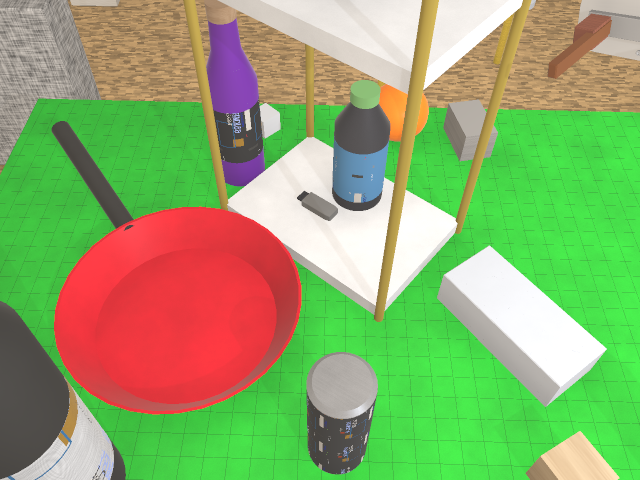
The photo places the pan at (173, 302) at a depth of 0.63m.
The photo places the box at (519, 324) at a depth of 0.57m.
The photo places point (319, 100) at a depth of 2.11m.
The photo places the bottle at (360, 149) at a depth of 0.62m.
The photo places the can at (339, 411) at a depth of 0.42m.
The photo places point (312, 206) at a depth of 0.69m.
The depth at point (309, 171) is 0.74m.
